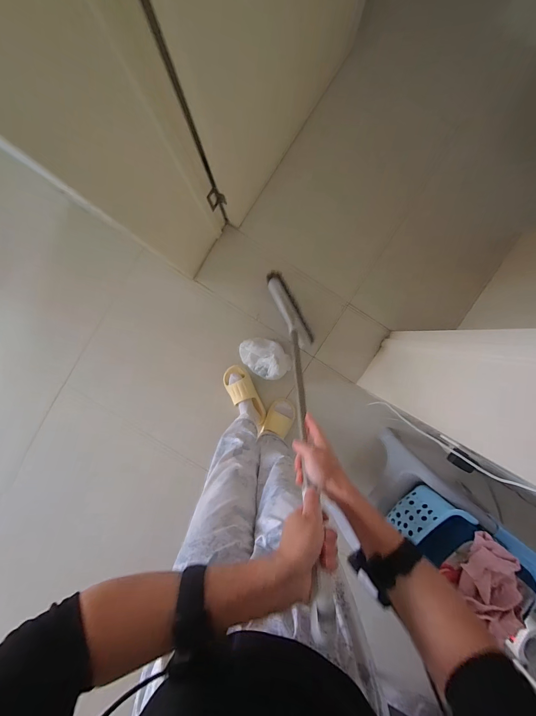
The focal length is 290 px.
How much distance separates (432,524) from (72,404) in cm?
129.7

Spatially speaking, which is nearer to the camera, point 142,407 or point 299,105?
point 299,105

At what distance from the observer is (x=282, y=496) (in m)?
0.641

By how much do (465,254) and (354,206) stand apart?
49.2cm

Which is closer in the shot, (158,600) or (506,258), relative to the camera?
(158,600)

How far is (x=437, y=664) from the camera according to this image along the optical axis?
29.9 cm

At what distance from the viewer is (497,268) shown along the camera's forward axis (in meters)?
1.074

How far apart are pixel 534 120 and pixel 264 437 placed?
152.2cm

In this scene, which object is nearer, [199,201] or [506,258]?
[199,201]

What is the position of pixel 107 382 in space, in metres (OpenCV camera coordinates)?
(-0.658, 0.100, 1.197)

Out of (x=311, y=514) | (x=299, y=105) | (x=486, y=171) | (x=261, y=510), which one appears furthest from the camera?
(x=486, y=171)

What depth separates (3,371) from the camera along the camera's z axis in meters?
1.460

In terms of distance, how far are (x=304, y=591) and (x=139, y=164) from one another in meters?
0.755

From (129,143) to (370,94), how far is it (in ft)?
4.445

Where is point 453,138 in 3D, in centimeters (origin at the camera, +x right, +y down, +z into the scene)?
(77.0, -91.0, 121.2)

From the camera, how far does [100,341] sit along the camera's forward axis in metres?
1.130

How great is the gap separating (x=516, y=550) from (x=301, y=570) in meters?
0.918

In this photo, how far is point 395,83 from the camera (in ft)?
4.333

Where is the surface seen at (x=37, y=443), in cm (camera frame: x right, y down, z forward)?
(-88.5, 32.9, 112.2)

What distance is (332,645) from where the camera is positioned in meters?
0.376

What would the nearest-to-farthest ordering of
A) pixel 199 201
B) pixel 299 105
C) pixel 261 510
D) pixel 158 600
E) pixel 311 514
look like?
1. pixel 158 600
2. pixel 311 514
3. pixel 261 510
4. pixel 199 201
5. pixel 299 105

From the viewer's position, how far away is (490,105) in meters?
1.174

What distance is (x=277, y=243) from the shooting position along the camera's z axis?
3.635 ft
